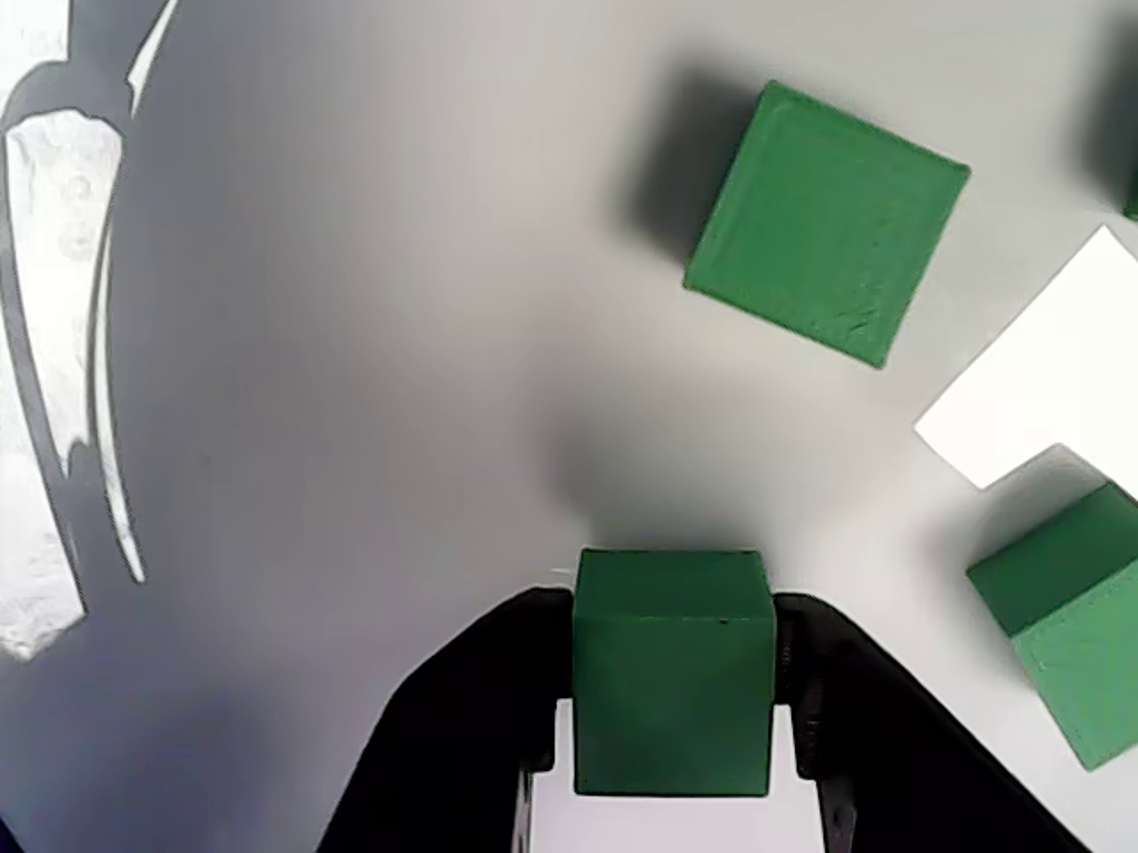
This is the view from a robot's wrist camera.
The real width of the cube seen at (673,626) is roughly 2.1 centimetres.
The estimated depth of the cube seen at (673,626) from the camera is 9.7 centimetres.
